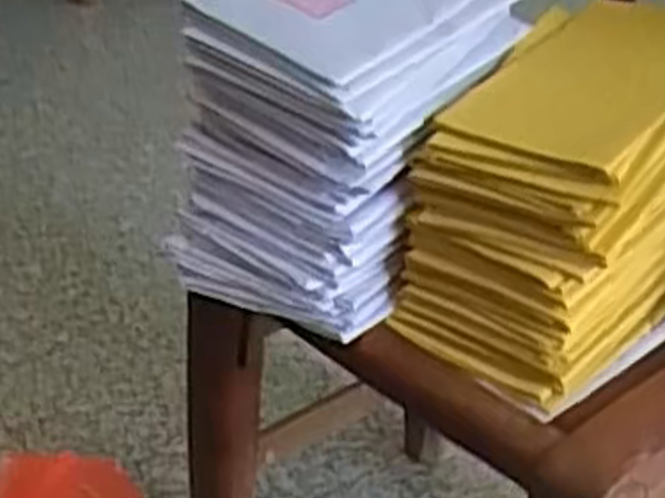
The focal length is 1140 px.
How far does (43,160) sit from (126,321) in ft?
1.50

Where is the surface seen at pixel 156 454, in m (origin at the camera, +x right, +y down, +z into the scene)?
(-0.169, 0.198, 1.094)

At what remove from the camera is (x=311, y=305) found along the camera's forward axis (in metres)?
0.72

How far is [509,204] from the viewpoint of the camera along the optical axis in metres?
0.68

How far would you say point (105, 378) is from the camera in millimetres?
1201

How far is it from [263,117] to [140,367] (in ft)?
1.90

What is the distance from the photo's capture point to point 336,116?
657mm

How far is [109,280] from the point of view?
136.1 centimetres

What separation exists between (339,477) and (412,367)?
383 mm

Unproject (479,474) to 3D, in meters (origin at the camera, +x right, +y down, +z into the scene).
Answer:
(0.140, 0.214, 1.074)

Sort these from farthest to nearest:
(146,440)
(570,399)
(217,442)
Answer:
1. (146,440)
2. (217,442)
3. (570,399)

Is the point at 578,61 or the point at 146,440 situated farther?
the point at 146,440

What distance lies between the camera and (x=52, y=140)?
1.69m

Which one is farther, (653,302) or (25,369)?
(25,369)

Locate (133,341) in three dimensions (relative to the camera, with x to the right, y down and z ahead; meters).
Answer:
(-0.220, 0.102, 1.264)

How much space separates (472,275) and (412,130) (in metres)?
0.10

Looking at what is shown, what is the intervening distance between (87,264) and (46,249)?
7.2cm

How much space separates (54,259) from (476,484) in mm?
617

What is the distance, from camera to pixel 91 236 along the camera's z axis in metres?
1.44

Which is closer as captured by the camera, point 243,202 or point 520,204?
point 520,204

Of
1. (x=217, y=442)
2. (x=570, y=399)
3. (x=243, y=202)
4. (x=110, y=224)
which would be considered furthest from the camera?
(x=110, y=224)

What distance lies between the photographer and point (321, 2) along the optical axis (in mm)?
713

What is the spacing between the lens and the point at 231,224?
758mm
